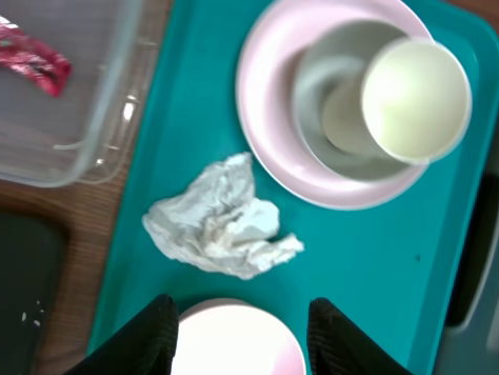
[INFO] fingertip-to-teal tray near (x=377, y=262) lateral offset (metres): 0.123 to the right
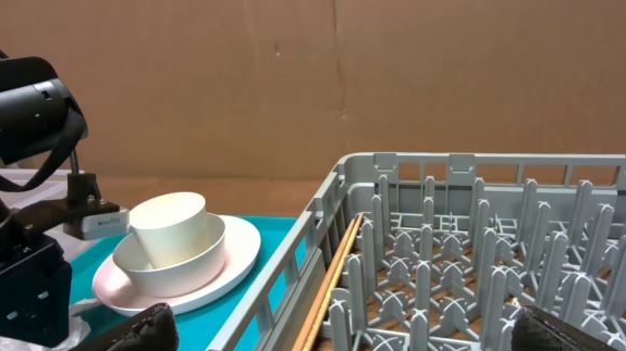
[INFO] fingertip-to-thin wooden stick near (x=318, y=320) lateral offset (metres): 0.023 to the left
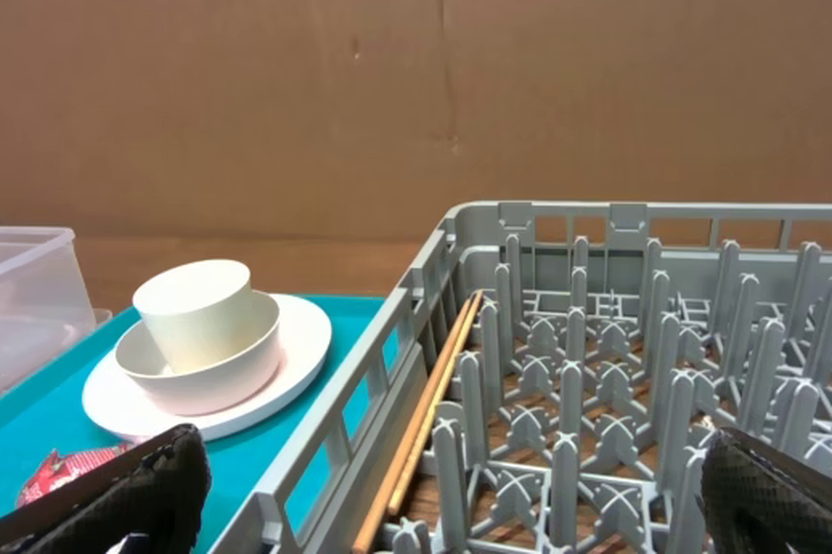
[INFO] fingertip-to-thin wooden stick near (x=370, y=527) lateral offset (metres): 0.042 to the left
